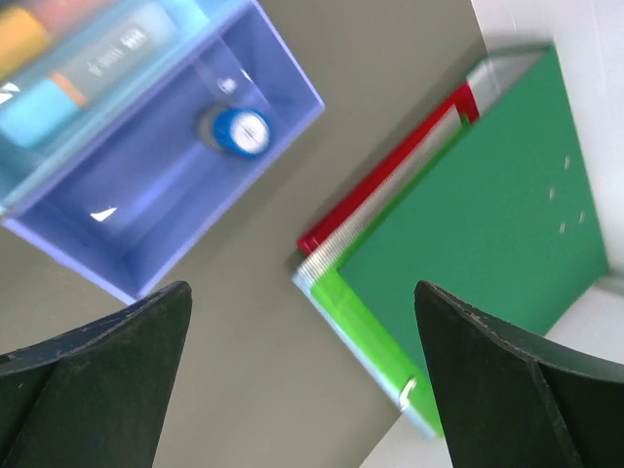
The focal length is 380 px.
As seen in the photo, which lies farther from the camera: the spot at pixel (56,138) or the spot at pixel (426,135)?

The spot at pixel (426,135)

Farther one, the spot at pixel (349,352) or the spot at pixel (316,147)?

The spot at pixel (349,352)

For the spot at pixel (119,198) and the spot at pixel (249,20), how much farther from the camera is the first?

1.5 inches

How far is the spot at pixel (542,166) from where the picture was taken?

14.7 inches

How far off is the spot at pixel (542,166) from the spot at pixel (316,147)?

9.0 inches

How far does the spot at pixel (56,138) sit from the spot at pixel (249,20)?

5.2 inches

